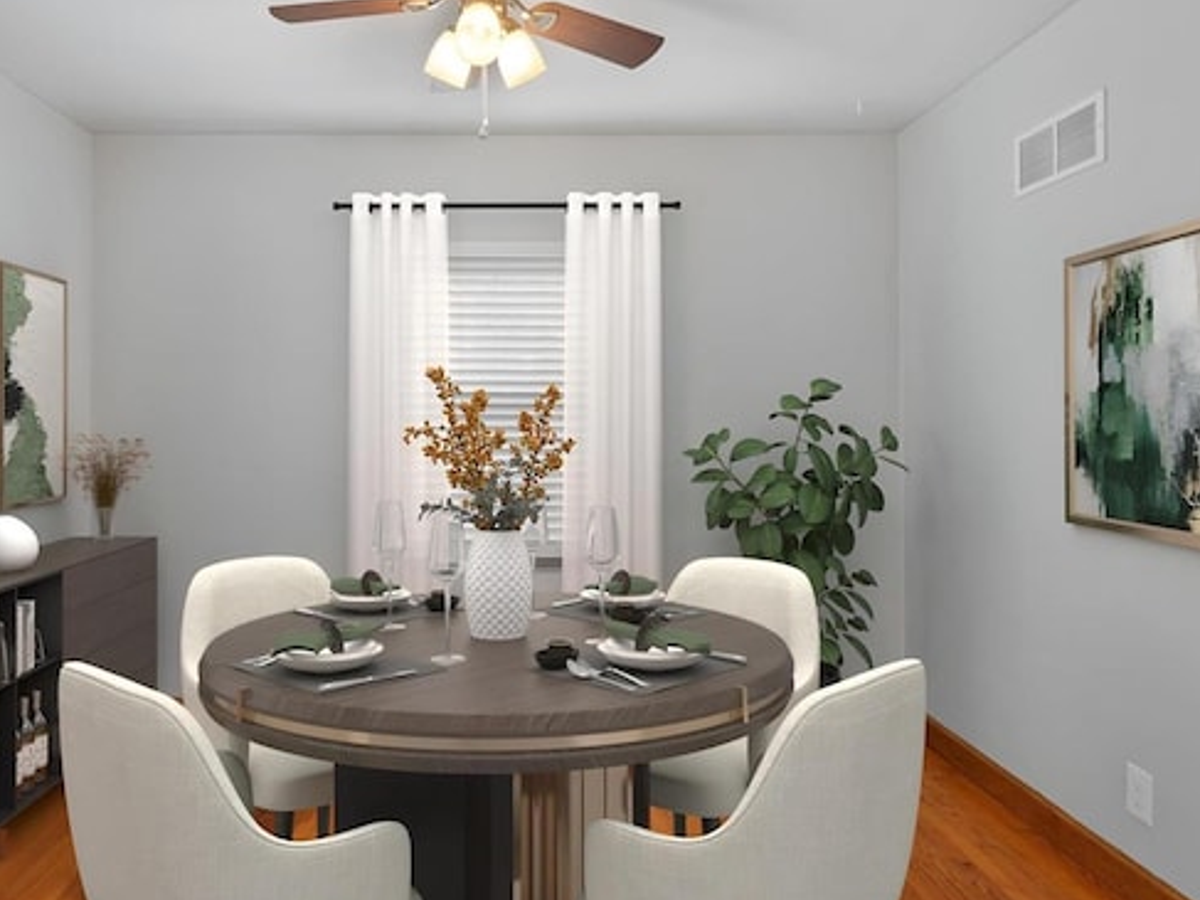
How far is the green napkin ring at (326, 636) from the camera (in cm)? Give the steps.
Opposite edges: (276, 644), (381, 641)
Actual size ≈ 20.3 cm
Size in the image = √((381 − 276)² + (644 − 641)²) = 105 px
Focal length ≈ 1050 px
Depth = focal length × actual size / size in the image = 1050 × 20.3 / 105 = 203.0 cm
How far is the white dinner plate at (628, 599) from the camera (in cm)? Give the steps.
Opposite edges: (578, 596), (665, 597)
Actual size ≈ 21.2 cm
Size in the image = √((665 − 578)² + (597 − 596)²) = 87 px
Depth = focal length × actual size / size in the image = 1050 × 21.2 / 87 = 255.9 cm
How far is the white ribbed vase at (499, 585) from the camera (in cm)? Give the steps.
Opposite edges: (500, 530), (497, 641)
Actual size ≈ 23.7 cm
Size in the image = √((500 − 497)² + (641 − 530)²) = 111 px
Depth = focal length × actual size / size in the image = 1050 × 23.7 / 111 = 224.2 cm
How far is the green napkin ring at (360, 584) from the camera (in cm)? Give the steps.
Opposite edges: (330, 587), (397, 587)
Actual size ≈ 17.0 cm
Size in the image = 397 − 330 = 67 px
Depth = focal length × actual size / size in the image = 1050 × 17.0 / 67 = 266.4 cm
